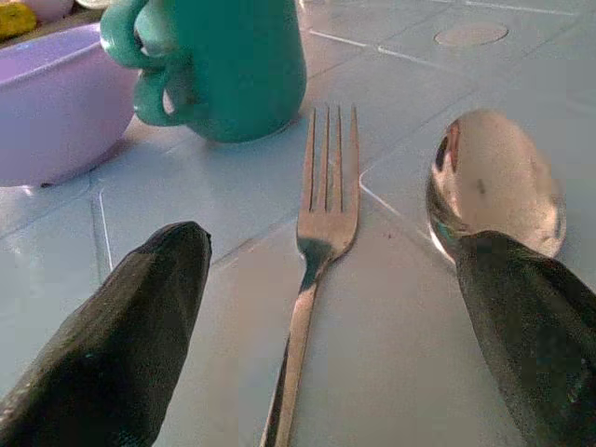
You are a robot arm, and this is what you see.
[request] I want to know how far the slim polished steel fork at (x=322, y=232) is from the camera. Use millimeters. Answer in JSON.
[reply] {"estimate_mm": 133}
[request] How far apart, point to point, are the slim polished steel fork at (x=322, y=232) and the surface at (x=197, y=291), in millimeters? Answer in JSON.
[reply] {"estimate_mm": 54}
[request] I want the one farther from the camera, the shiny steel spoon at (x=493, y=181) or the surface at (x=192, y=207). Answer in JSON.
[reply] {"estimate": "surface at (x=192, y=207)"}
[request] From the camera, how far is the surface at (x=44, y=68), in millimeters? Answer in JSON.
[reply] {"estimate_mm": 163}
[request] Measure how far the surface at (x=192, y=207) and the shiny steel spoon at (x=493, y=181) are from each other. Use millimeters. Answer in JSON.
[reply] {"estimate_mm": 118}
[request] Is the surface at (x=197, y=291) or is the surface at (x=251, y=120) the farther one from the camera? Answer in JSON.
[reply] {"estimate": "surface at (x=251, y=120)"}
